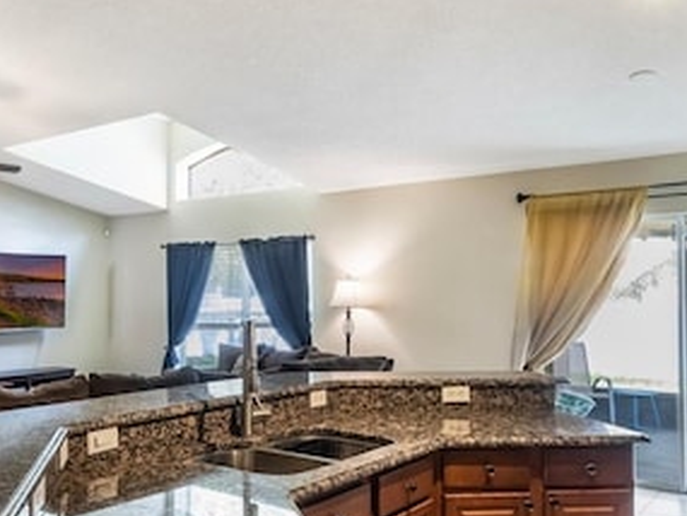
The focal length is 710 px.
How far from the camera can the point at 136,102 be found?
4.92 metres

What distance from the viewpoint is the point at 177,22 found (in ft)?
12.3

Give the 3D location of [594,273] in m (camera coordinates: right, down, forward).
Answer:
(1.81, 0.13, 5.82)

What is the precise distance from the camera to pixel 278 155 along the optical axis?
6.00 metres

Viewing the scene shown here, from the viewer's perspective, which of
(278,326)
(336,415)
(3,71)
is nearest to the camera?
(336,415)

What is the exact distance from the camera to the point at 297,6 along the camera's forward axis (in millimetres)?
3610

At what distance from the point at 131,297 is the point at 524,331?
4583 mm

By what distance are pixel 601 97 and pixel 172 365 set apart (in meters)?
5.13

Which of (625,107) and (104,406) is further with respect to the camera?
(625,107)

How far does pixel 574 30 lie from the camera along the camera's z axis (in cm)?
383

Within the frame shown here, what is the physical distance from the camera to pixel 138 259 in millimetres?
8273

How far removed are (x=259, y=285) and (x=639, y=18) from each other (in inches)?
175

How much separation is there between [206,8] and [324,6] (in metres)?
0.59

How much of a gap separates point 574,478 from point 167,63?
123 inches

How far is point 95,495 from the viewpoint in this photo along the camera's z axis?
184cm

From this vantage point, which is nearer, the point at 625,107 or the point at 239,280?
the point at 625,107

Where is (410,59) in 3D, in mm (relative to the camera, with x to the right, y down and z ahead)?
(338, -1109, 4190)

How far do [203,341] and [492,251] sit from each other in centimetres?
338

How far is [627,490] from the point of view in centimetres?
289

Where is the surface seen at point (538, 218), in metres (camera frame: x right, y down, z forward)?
(1.47, -0.30, 6.04)

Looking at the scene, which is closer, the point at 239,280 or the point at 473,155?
the point at 473,155

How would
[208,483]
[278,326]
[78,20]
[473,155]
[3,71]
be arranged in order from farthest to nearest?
1. [278,326]
2. [473,155]
3. [3,71]
4. [78,20]
5. [208,483]

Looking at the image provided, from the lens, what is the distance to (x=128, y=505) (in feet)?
5.79
